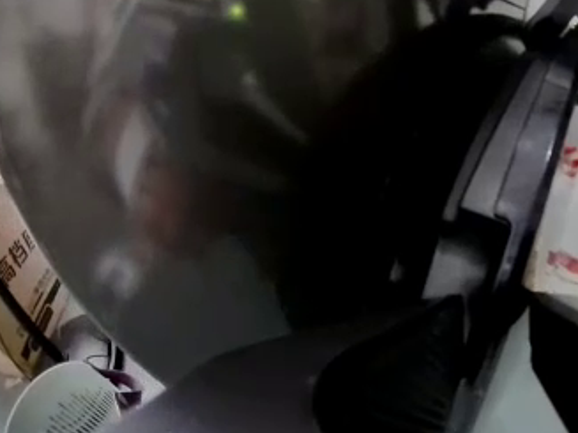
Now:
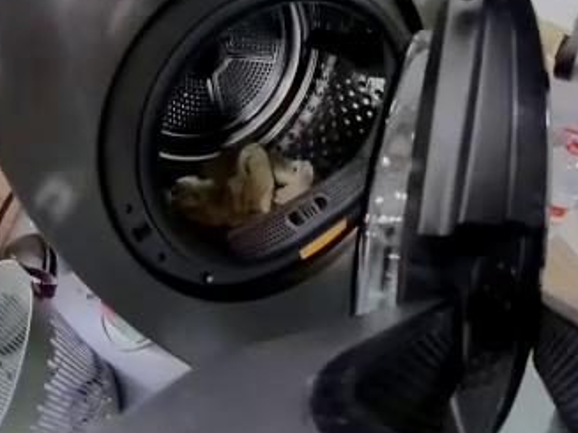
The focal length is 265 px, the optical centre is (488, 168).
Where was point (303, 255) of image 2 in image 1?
hidden
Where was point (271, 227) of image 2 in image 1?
hidden
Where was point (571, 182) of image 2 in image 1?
out of view
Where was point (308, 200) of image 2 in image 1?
hidden
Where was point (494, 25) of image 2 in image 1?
moved
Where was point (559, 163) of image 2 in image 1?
out of view
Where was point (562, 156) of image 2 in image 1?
out of view
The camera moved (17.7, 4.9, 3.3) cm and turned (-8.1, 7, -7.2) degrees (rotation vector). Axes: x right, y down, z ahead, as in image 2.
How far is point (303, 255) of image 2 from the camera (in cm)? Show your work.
In image 1: hidden, so can't triangulate
Depth ≈ 36.3 cm
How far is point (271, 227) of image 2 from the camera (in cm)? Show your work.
In image 1: hidden, so can't triangulate
Depth ≈ 33.0 cm
